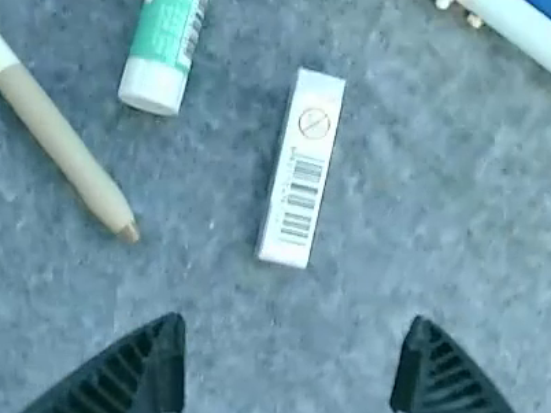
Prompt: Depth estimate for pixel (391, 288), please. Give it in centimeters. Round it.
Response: 20 cm

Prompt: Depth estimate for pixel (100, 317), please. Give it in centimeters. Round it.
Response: 19 cm

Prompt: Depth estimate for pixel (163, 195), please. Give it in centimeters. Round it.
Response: 20 cm

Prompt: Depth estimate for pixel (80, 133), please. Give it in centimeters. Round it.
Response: 20 cm

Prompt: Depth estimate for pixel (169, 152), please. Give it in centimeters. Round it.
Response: 20 cm

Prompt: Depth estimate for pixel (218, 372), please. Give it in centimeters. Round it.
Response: 20 cm

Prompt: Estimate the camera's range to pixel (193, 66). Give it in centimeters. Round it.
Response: 20 cm

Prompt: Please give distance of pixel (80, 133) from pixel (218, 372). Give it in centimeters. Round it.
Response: 9 cm

